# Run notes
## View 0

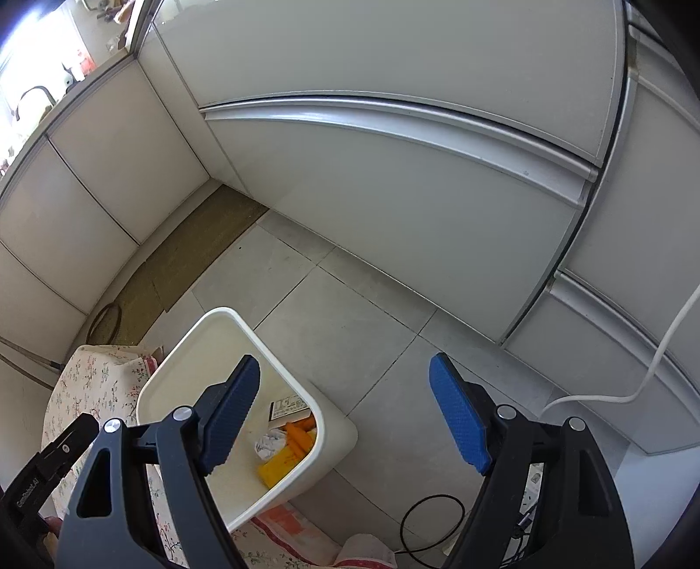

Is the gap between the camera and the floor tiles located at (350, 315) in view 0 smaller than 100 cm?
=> Yes.
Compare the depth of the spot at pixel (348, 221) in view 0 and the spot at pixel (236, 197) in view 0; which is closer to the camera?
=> The spot at pixel (348, 221) in view 0.
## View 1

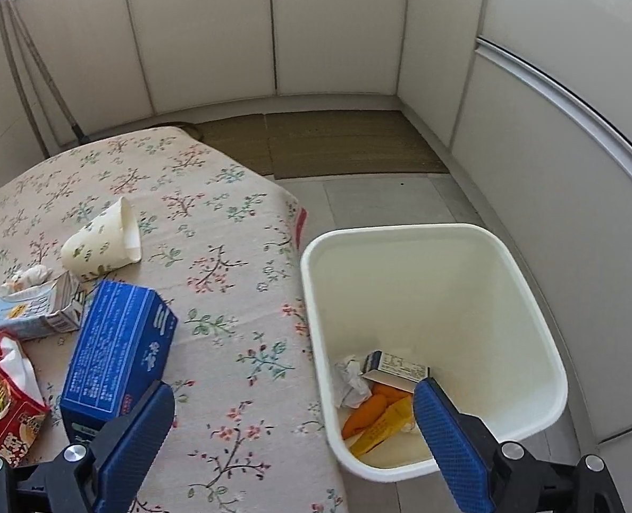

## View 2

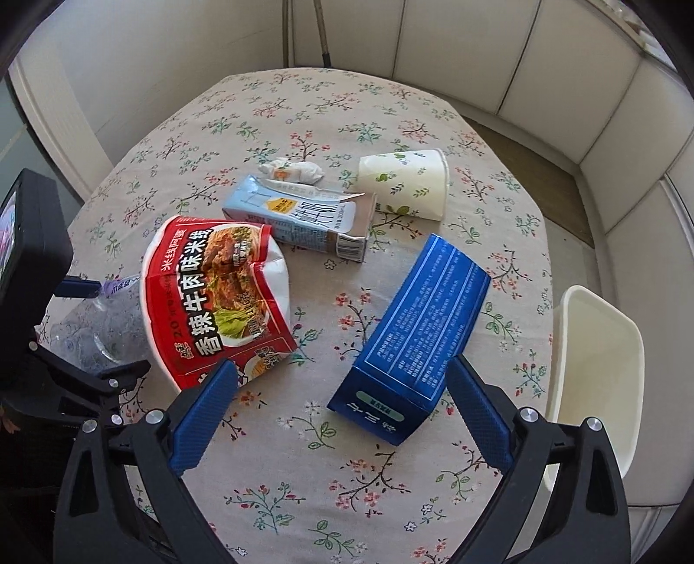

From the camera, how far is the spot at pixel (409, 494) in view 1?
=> 36.6 cm.
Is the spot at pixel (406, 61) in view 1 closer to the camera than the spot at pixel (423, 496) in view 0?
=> No.
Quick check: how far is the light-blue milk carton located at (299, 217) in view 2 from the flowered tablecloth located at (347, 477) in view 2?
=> 19.1 cm.
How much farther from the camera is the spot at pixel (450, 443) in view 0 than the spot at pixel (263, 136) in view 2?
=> 10.0 cm.
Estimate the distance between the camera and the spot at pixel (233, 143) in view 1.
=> 92.3 cm.
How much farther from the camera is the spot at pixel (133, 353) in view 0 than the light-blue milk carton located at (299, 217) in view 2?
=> 31.4 cm.
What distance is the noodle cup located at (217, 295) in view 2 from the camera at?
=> 14.0 cm.
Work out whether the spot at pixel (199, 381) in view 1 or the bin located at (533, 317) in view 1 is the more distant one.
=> The bin located at (533, 317) in view 1.
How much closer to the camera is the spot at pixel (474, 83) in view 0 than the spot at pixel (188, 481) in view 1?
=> 4.4 cm.
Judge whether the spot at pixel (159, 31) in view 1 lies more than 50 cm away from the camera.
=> Yes.
